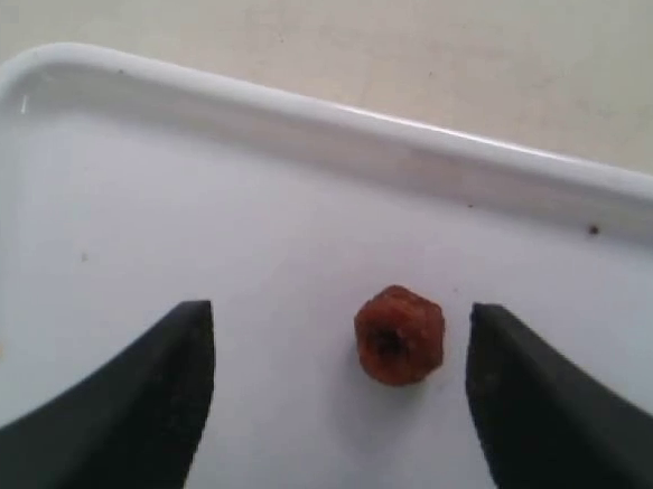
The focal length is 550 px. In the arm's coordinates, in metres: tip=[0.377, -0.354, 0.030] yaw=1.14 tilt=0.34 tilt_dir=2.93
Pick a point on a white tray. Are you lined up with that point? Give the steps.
White tray: pixel (151, 186)
Going straight down, the gripper lands at: (357, 291)
Error right in the image ≈ -0.068 m
Error up in the image ≈ 0.034 m
Image right, in the arm's axes = (cos(yaw), sin(yaw)) = (cos(1.14), sin(1.14)) = (0.418, 0.909)
Image up, in the arm's axes = (-sin(yaw), cos(yaw)) = (-0.909, 0.418)
Move = error right · image right + error up · image up = -0.068 · (0.418, 0.909) + 0.034 · (-0.909, 0.418) = (-0.059, -0.048) m
New position = tip + move = (0.377, -0.354) + (-0.059, -0.048) = (0.318, -0.402) m
Length of the move = √((-0.059)² + (-0.048)²) = 0.076 m
Lined up (within 0.02 m)? 0.076 ≥ 0.02, so no
